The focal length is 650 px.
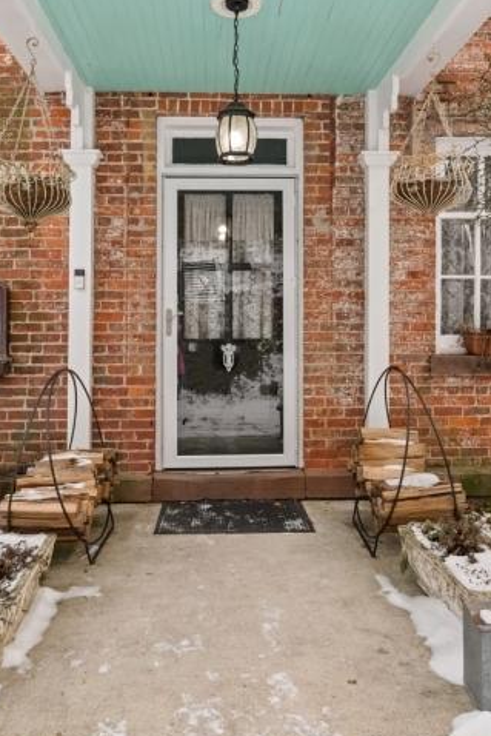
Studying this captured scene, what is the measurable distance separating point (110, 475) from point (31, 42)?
272 centimetres

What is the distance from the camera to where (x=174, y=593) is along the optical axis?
133 inches

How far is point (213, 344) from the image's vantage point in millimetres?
5236

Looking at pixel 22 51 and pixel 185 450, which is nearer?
pixel 22 51

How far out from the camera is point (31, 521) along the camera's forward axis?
141 inches

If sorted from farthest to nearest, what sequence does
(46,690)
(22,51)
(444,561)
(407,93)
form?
(407,93), (22,51), (444,561), (46,690)

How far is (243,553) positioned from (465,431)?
7.22ft

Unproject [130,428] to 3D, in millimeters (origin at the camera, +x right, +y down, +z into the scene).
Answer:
(-898, 470, 5120)

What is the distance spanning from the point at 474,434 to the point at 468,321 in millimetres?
897

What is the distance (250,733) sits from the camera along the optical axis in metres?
2.26

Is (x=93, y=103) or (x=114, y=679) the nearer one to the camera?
(x=114, y=679)

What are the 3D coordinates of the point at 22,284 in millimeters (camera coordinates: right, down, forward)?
(-1688, -636, 4920)

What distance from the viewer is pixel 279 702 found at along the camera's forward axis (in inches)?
95.9

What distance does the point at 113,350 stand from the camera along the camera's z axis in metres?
5.08

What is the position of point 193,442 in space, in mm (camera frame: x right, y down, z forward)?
(-419, 594, 5275)

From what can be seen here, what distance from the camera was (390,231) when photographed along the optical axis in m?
5.03

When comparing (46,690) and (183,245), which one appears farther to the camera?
(183,245)

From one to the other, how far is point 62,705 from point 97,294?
320cm

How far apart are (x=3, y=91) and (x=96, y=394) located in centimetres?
237

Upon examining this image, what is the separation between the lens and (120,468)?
512 cm

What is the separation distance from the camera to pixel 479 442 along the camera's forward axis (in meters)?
5.17

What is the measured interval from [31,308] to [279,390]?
6.67 ft

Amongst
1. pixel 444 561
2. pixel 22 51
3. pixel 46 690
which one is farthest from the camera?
pixel 22 51
